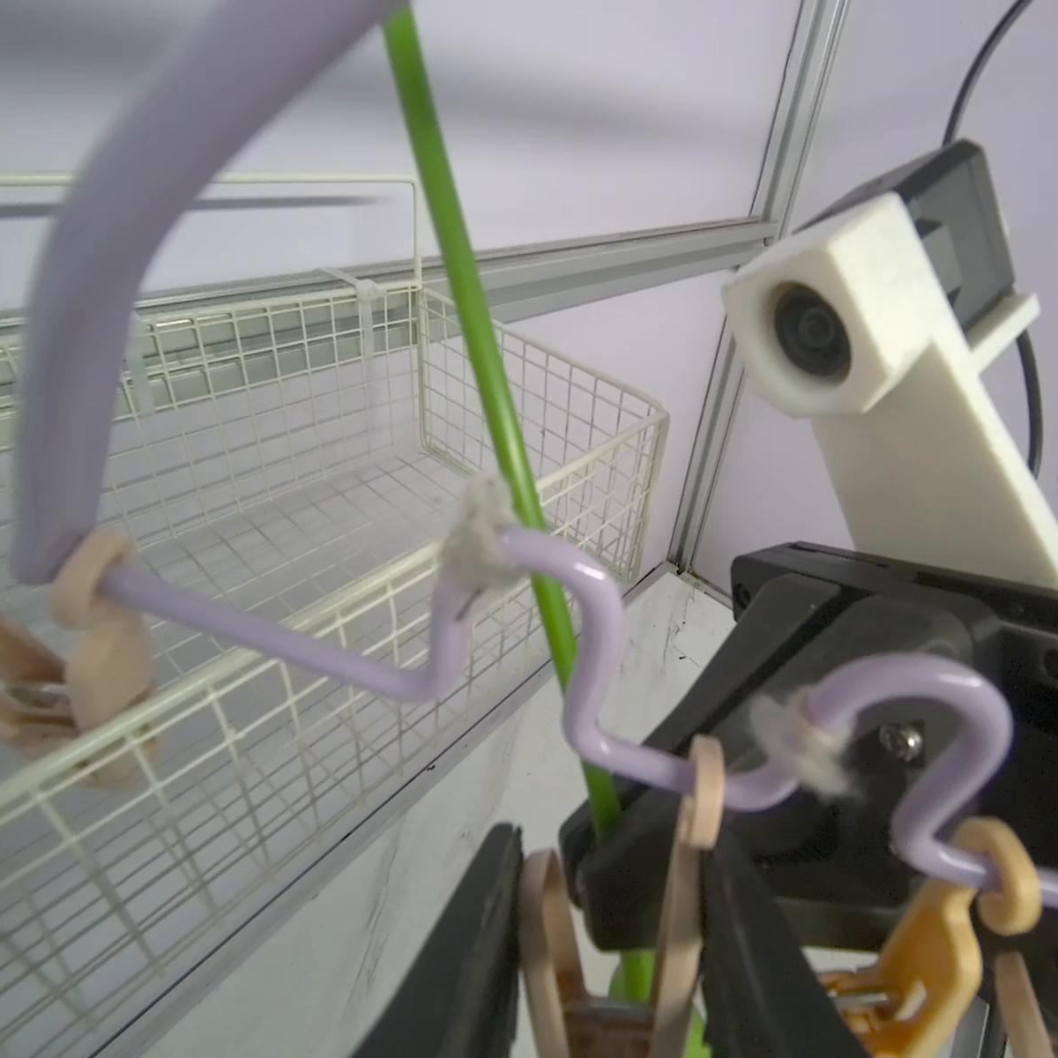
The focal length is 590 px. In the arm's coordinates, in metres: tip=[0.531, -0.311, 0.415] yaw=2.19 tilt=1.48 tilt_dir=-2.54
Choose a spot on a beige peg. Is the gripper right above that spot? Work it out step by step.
Beige peg: pixel (680, 914)
Going straight down, the gripper lands at: (612, 872)
Error right in the picture ~ 0.007 m
Error up in the picture ~ -0.012 m
Picture right, in the arm's axes = (cos(yaw), sin(yaw)) = (cos(2.19), sin(2.19)) = (-0.580, 0.814)
Picture up, in the arm's axes = (-sin(yaw), cos(yaw)) = (-0.814, -0.580)
Move = error right * picture right + error up * picture up = 0.007 * (-0.580, 0.814) + (-0.012) * (-0.814, -0.580) = (0.006, 0.013) m
Goal = tip + move = (0.531, -0.311) + (0.006, 0.013) = (0.537, -0.298) m
Distance to move = sqrt(0.006**2 + 0.013**2) = 0.014 m
Lined up (within 0.02 m)? 0.014 < 0.02, so yes
